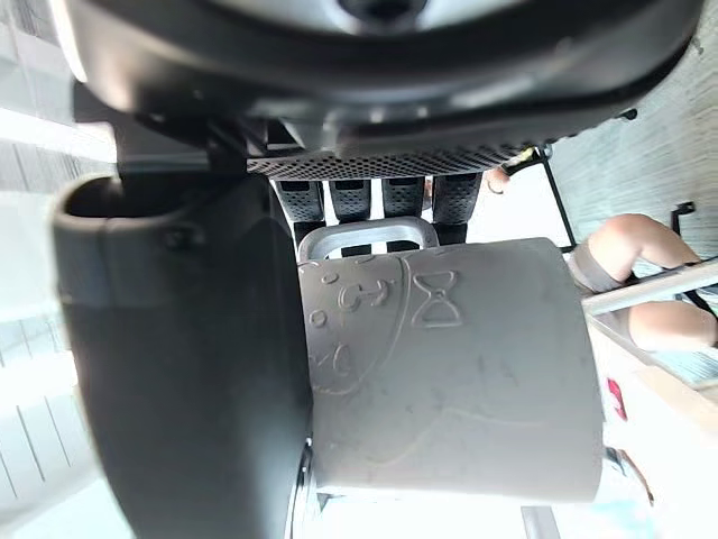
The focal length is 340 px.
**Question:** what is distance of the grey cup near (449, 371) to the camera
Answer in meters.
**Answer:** I'd estimate 0.074m.

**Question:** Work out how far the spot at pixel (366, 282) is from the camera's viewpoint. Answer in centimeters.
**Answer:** It's roughly 8.7cm from the lens.

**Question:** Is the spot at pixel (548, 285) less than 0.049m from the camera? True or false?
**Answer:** False

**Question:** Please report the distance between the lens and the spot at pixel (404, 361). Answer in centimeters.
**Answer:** The depth is 7.6cm.

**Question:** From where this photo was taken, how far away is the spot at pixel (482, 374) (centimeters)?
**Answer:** Looks like 7.3cm.

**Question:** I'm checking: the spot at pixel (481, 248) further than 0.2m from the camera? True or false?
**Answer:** False

